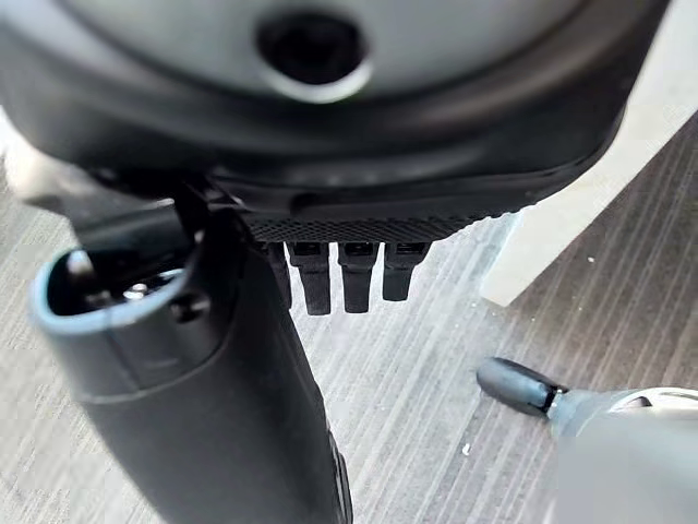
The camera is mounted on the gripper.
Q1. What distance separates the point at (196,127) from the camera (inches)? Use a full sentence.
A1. Relative to the camera, the point at (196,127) sits at a depth of 1.8 in.

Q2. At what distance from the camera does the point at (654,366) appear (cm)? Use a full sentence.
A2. The point at (654,366) appears at a camera distance of 53.6 cm.

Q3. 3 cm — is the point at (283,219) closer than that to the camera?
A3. Nope.

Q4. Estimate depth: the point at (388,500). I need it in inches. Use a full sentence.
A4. Looking through the camera, the point at (388,500) is about 23.8 in away.

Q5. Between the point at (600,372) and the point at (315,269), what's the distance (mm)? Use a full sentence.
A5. The Euclidean distance from the point at (600,372) to the point at (315,269) measures 621 mm.

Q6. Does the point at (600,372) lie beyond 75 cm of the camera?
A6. Nope.

